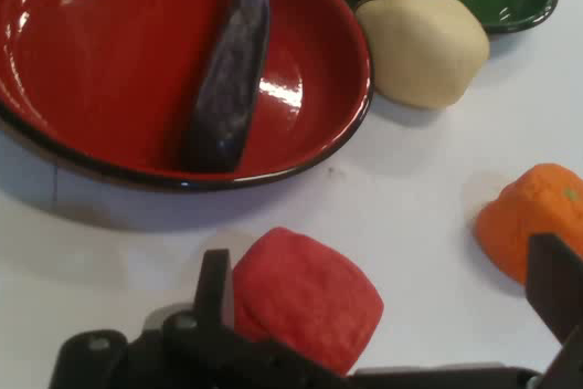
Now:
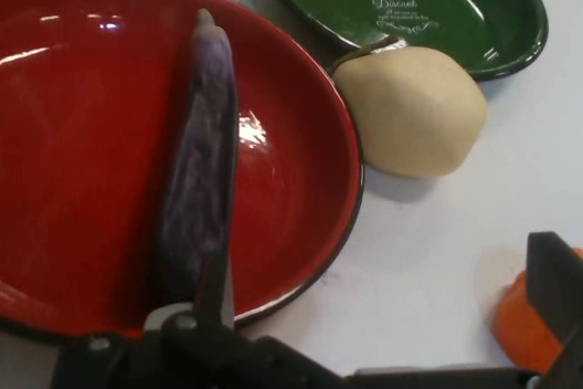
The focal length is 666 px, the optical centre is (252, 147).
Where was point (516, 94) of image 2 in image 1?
[522, 54]
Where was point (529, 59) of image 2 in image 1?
[539, 19]
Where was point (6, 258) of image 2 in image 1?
[67, 120]
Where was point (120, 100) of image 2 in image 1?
[169, 16]
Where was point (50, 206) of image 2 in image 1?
[105, 88]
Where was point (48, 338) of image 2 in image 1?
[101, 167]
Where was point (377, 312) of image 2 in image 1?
[372, 203]
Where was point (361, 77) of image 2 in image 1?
[378, 11]
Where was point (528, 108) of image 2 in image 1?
[532, 66]
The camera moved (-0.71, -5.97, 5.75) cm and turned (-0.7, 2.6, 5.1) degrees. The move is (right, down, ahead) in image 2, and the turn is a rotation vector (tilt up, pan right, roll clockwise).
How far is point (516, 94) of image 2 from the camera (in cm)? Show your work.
Same point in image 1: (522, 54)
Lens distortion: small
Without the rotation = (522, 54) rotated by (0.7, -2.6, -5.1) degrees = (478, 25)
Disparity in y = 25 − 94 = -69 px
Pixels from centre = 25 − 147 = -122 px
Depth = (focal length × move down − pixels from centre × move ahead) ÷ disparity = (666 × (-5.97) − (-122) × 5.75) ÷ (-69) = (-3976.02 − (-701.5)) ÷ (-69) = -3274.52 ÷ (-69) = 47.5 cm
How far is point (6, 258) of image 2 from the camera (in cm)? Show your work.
Same point in image 1: (67, 120)
Lens distortion: small
Without the rotation = (67, 120) rotated by (0.7, -2.6, -5.1) degrees = (32, 130)
Disparity in y = 130 − 258 = -128 px
Pixels from centre = 130 − 147 = -17 px
Depth = (focal length × move down − pixels from centre × move ahead) ÷ disparity = (666 × (-5.97) − (-17) × 5.75) ÷ (-128) = (-3976.02 − (-97.75)) ÷ (-128) = -3878.27 ÷ (-128) = 30.3 cm
